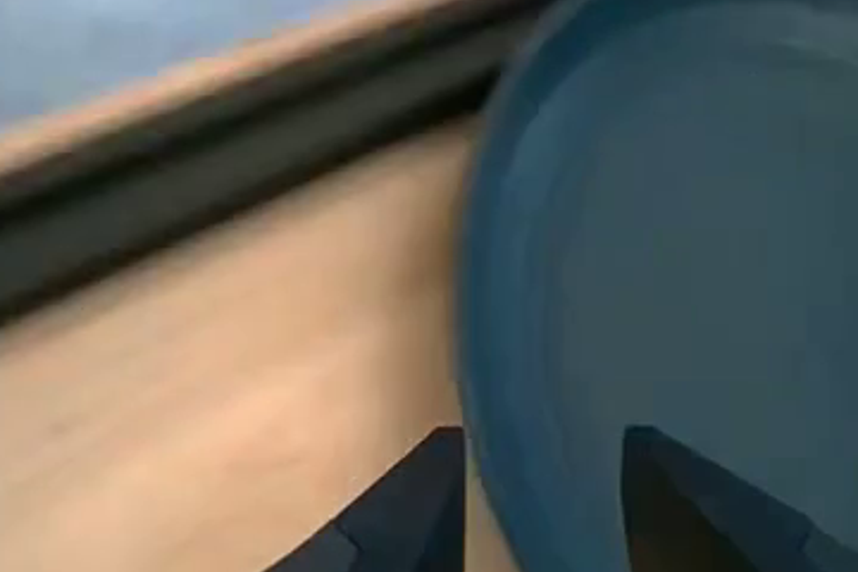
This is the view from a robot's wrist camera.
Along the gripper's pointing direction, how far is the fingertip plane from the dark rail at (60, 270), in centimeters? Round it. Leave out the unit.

3

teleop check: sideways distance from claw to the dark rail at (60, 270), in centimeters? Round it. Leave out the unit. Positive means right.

-8

